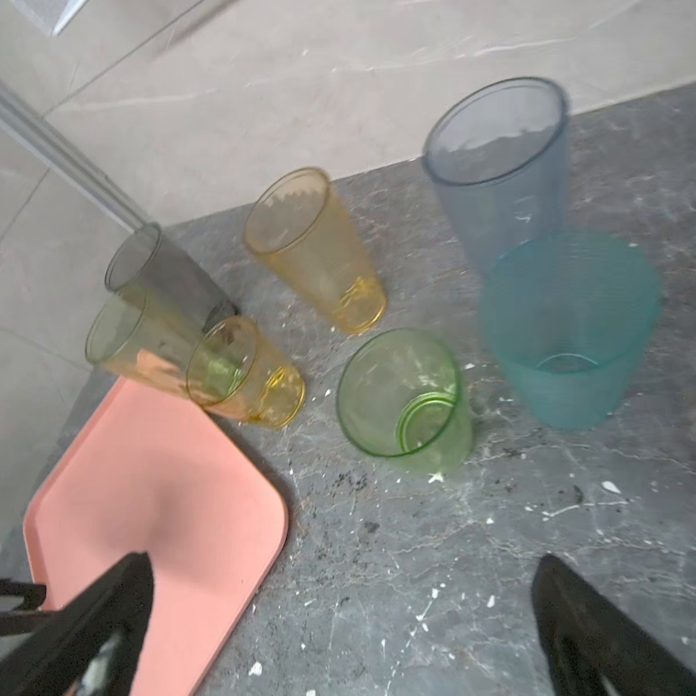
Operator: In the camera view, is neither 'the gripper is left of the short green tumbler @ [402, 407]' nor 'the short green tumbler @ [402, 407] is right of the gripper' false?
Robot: yes
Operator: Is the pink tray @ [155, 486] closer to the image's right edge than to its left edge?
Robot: no
